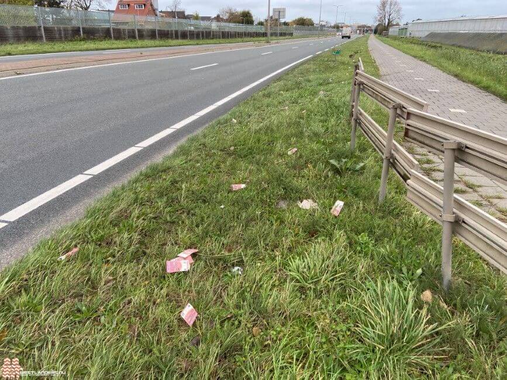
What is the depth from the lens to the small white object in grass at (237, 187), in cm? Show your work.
Opposite edges: (231, 187), (246, 186)
Real size parallel to the image plane ~ 15.3 cm
Size in the image = sqrt((246 - 231)**2 + (187 - 186)**2) = 15 px
Focal length ~ 340 px
Distance = focal length * real size / size in the image = 340 * 15.3 / 15 = 346.8 cm
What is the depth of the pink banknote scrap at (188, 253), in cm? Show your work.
Opposite edges: (179, 257), (196, 248)
Real size parallel to the image plane ~ 13.5 cm
Size in the image = sqrt((196 - 179)**2 + (257 - 248)**2) = 19 px
Distance = focal length * real size / size in the image = 340 * 13.5 / 19 = 241.6 cm
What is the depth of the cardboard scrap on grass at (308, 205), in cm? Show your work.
Opposite edges: (298, 205), (317, 203)
Real size parallel to the image plane ~ 17.9 cm
Size in the image = sqrt((317 - 298)**2 + (205 - 203)**2) = 19 px
Distance = focal length * real size / size in the image = 340 * 17.9 / 19 = 320.3 cm
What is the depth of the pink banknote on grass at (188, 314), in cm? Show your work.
Opposite edges: (194, 308), (184, 321)
Real size parallel to the image plane ~ 9.4 cm
Size in the image = sqrt((194 - 184)**2 + (321 - 308)**2) = 16 px
Distance = focal length * real size / size in the image = 340 * 9.4 / 16 = 199.8 cm
